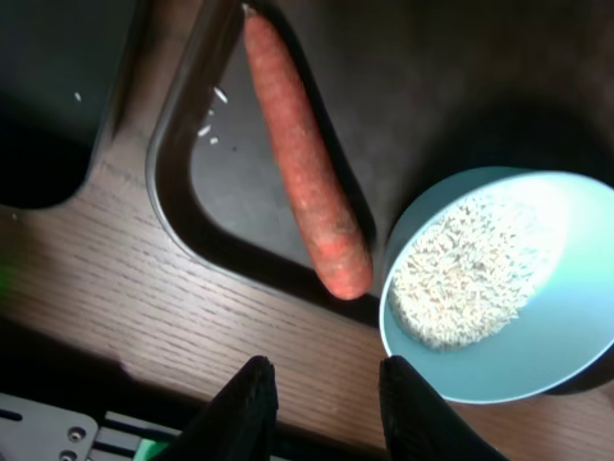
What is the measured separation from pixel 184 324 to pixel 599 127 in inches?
9.29

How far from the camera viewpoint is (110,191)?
0.20 meters

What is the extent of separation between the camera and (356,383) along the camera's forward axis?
0.26 metres

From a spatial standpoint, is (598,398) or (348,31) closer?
(348,31)

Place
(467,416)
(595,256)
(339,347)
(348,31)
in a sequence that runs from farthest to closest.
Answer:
(467,416)
(339,347)
(595,256)
(348,31)

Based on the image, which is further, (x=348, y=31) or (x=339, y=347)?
(x=339, y=347)

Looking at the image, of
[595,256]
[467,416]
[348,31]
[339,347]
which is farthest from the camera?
[467,416]

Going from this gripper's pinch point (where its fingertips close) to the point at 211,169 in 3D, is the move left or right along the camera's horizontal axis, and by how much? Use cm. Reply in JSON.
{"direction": "left", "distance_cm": 4.7}

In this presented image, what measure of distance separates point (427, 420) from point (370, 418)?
0.23m

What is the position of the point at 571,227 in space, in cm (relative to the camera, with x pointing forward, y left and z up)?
(19.8, -13.0, 0.2)

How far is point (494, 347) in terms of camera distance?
22.2cm

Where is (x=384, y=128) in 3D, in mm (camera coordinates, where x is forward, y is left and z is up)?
(190, -36, 47)

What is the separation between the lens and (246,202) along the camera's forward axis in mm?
202

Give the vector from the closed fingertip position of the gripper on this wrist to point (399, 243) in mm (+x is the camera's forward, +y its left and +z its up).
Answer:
(84, -38, 28)

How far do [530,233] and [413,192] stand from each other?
6.3cm

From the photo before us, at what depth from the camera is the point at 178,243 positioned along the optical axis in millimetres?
193

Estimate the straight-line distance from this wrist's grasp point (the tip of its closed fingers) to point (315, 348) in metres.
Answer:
0.15

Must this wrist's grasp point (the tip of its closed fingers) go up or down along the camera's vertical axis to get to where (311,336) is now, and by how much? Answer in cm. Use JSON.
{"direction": "down", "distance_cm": 2.7}

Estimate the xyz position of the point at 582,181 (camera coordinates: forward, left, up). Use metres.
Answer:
(0.154, -0.106, 0.019)

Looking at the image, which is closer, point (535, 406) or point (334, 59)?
point (334, 59)

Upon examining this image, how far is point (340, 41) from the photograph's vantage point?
17.4cm

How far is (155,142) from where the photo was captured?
174 millimetres

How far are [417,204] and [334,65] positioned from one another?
7.2 cm

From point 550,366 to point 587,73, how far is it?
146mm

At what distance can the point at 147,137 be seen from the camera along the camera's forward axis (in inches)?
7.46

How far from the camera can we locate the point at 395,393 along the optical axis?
77 mm
